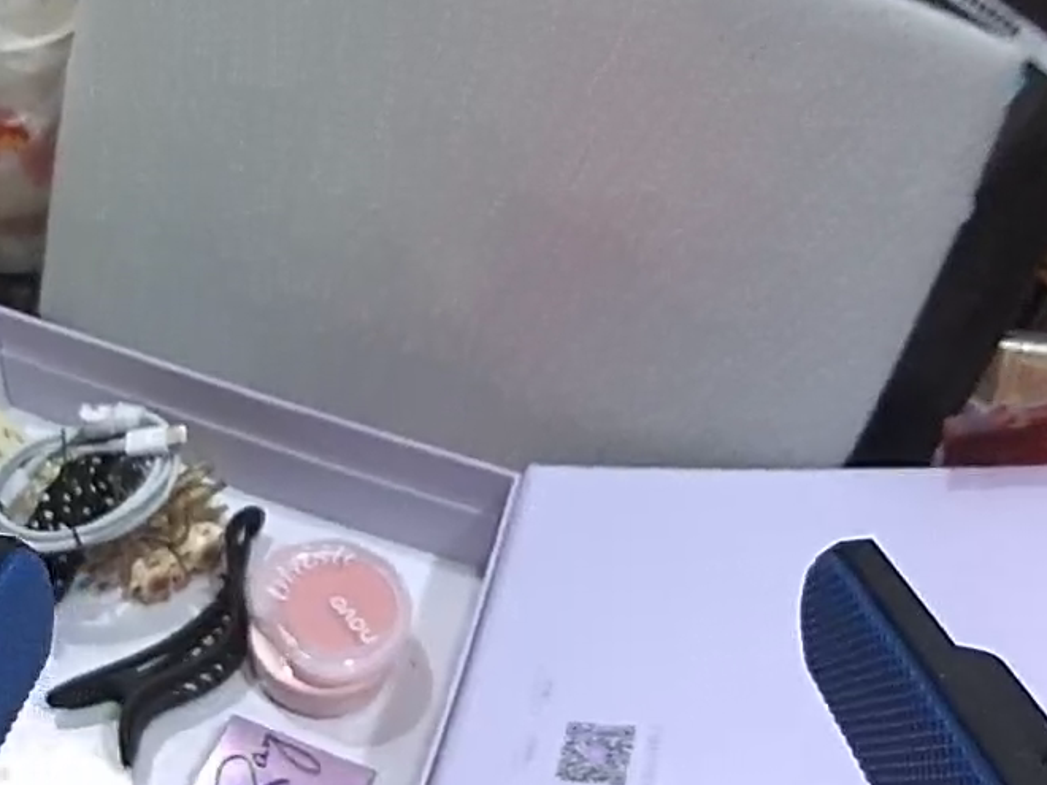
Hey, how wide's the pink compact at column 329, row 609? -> about 5.2 cm
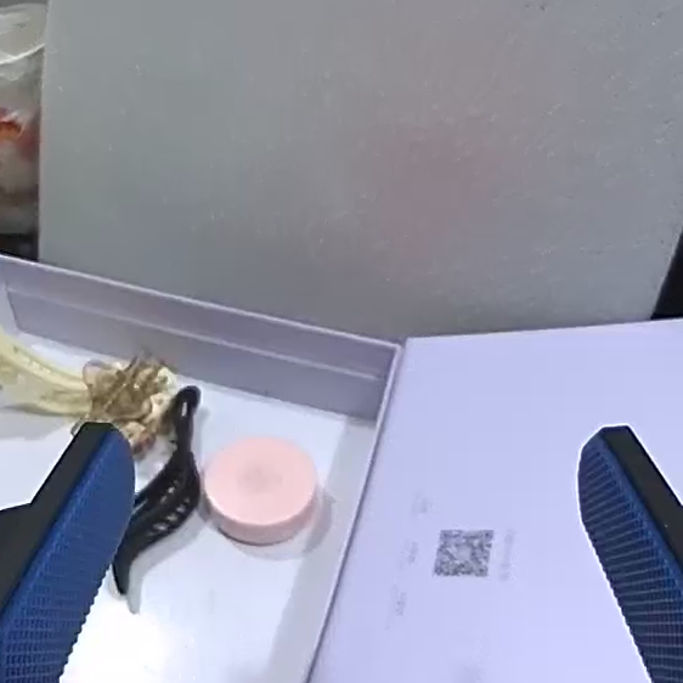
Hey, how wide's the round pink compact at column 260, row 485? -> about 4.9 cm
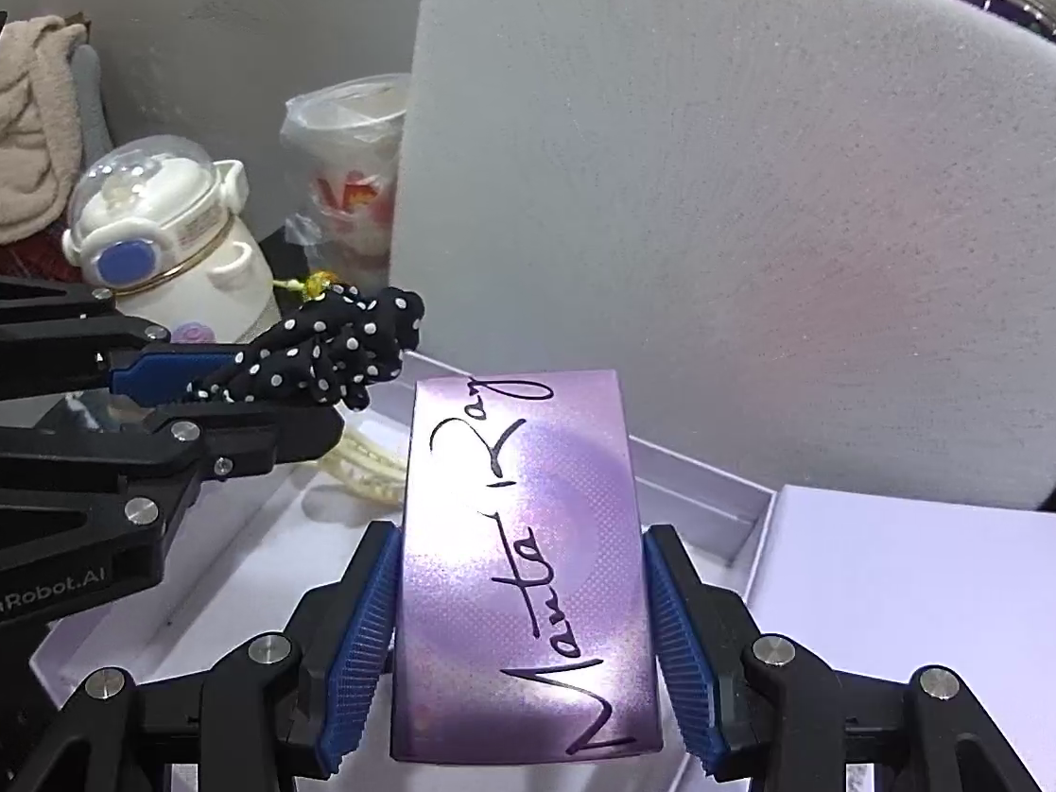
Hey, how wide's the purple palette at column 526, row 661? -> about 4.7 cm
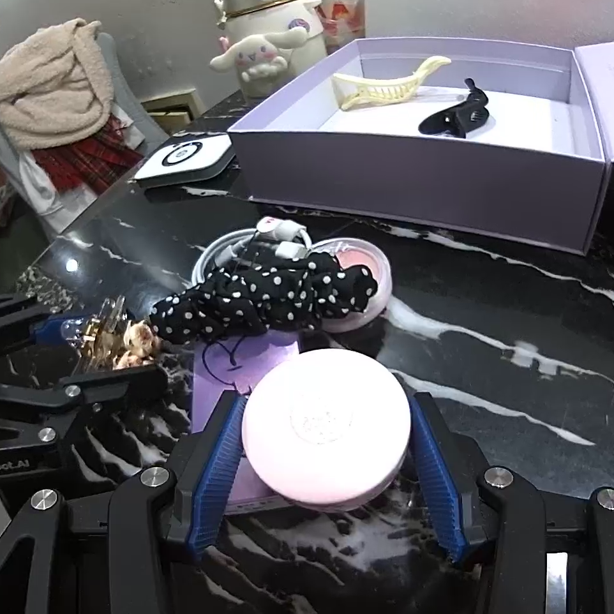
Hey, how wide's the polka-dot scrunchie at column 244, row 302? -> about 2.7 cm
